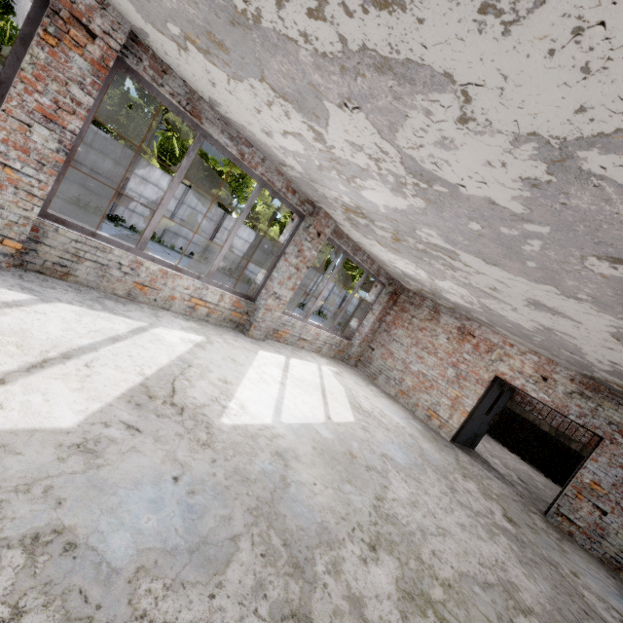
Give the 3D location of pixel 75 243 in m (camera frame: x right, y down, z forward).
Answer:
(-3.21, -0.92, 4.24)

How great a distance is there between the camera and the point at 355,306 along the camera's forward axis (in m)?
36.7

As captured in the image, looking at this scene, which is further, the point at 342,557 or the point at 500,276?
the point at 500,276

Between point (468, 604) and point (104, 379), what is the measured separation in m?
4.07

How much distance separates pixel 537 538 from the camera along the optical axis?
5.55 metres

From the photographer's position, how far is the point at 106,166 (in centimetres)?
1591

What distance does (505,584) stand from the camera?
11.9 ft

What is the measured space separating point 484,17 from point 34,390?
3604 mm

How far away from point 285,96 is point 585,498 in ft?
31.1

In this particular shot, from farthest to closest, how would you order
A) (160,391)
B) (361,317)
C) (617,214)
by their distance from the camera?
(361,317), (160,391), (617,214)

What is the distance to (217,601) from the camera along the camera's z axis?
1787mm

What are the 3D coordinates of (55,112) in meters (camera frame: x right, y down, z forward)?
(-2.80, -2.18, 3.42)

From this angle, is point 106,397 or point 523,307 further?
point 523,307

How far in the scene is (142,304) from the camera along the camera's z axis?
5199 mm

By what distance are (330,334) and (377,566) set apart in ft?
22.0

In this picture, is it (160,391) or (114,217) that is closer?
(160,391)

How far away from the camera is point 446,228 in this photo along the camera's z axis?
3764 mm

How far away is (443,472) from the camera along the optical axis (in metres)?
5.94

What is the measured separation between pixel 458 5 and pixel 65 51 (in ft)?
13.0

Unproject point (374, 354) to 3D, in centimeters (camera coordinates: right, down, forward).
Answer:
(211, 145, 1046)

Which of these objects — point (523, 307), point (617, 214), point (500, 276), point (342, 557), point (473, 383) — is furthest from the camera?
point (473, 383)

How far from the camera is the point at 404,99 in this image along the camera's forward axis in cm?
211

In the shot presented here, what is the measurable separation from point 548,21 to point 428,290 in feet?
25.0
